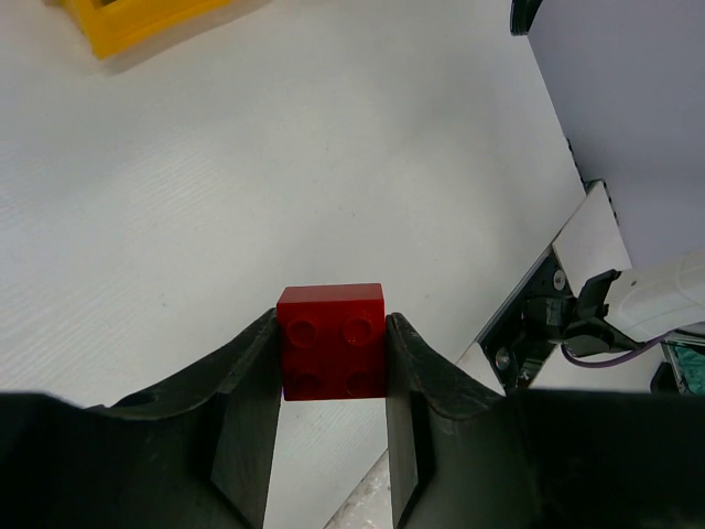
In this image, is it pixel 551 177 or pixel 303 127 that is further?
pixel 551 177

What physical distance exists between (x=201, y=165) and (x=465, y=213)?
1.033ft

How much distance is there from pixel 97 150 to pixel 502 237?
46.3 centimetres

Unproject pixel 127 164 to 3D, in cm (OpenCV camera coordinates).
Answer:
(-16.3, -7.9, 31.5)

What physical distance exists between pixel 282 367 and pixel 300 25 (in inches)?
14.56

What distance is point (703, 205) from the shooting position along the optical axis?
62.9cm

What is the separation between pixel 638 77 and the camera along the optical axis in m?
0.583

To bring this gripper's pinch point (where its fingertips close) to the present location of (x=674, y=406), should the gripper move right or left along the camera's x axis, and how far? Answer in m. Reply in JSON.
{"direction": "right", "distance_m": 0.031}

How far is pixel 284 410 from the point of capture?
387 mm

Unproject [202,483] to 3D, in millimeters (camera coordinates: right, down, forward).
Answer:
(-23, 33, 66)

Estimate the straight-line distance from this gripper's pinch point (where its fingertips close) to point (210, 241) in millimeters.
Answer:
231

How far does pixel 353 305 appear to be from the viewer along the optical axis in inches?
4.94

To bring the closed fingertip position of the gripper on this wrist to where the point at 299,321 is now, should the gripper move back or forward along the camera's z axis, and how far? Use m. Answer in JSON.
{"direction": "back", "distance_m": 0.025}

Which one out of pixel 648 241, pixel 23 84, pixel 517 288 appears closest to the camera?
pixel 23 84

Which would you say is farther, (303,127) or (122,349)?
(303,127)

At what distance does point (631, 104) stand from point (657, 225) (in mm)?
208

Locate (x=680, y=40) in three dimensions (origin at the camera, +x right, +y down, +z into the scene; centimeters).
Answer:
(41.3, -28.8, 53.1)

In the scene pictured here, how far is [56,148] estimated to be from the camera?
290 mm

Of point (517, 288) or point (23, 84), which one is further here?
point (517, 288)

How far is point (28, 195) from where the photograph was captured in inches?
11.07

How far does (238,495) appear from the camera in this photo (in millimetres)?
86

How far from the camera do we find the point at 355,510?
16.91 inches

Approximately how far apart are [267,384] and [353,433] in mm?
344

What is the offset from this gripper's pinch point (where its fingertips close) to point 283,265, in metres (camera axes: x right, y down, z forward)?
(-0.052, -0.023, 0.238)

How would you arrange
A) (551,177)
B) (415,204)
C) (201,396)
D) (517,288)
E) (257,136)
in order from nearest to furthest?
(201,396) → (257,136) → (415,204) → (517,288) → (551,177)

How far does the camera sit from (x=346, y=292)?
134 millimetres

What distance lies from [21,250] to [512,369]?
53.6 cm
